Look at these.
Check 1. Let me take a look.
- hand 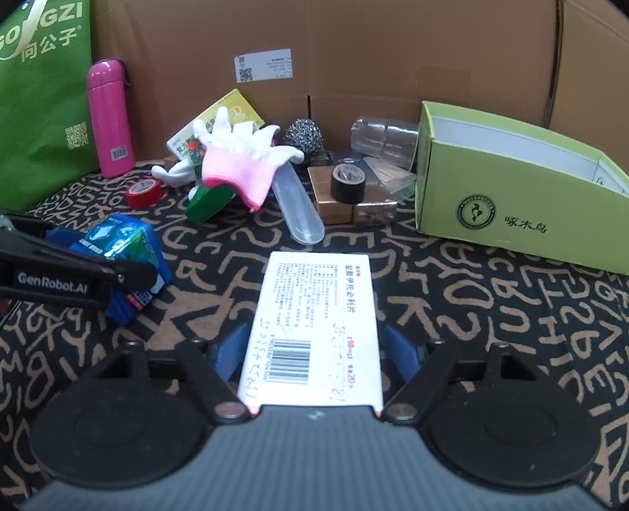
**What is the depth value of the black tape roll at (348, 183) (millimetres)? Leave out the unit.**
241

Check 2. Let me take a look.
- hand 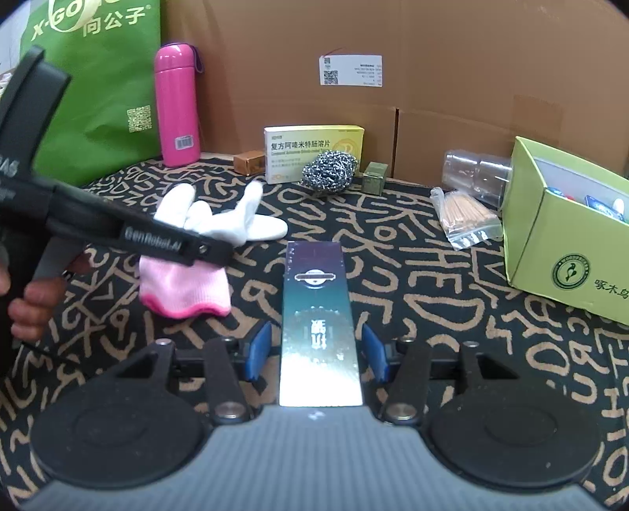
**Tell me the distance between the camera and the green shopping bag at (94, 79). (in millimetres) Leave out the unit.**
307

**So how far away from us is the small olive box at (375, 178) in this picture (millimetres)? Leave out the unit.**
308

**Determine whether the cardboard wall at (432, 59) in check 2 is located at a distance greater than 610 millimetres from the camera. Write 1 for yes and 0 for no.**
0

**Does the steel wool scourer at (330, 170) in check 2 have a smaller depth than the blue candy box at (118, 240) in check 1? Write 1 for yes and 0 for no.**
0

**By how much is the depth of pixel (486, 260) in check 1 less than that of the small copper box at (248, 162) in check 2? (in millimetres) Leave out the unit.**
128

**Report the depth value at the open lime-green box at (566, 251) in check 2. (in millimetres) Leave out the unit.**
159

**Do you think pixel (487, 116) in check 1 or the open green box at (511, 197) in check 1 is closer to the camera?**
open green box at (511, 197) in check 1

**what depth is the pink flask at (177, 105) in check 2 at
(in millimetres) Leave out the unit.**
364

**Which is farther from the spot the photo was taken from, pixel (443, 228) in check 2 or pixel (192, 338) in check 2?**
pixel (443, 228) in check 2

